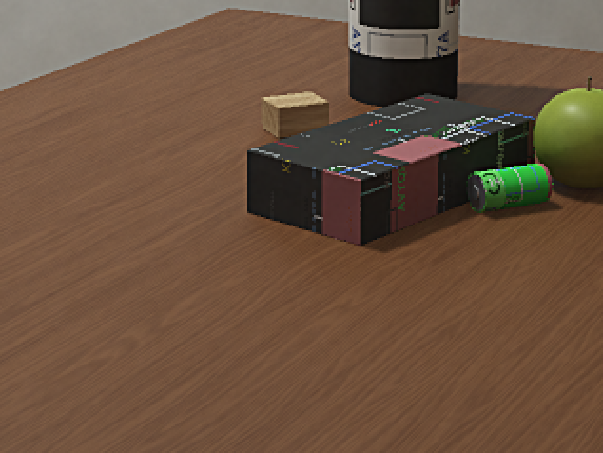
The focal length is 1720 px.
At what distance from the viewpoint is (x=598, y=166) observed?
1121 millimetres

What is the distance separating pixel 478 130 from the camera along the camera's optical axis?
113.4 cm

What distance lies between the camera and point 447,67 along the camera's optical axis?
4.426ft

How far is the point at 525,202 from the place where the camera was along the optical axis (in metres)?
1.110

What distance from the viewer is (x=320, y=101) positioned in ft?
4.169

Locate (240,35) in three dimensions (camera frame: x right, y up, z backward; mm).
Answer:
(-56, 176, -1581)

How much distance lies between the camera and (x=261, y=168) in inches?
42.87

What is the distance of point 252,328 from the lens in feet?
3.050

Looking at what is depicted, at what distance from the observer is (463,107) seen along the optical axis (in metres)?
1.188

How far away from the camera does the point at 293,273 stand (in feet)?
3.304

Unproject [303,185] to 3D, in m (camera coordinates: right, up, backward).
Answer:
(0.001, 0.025, -1.068)
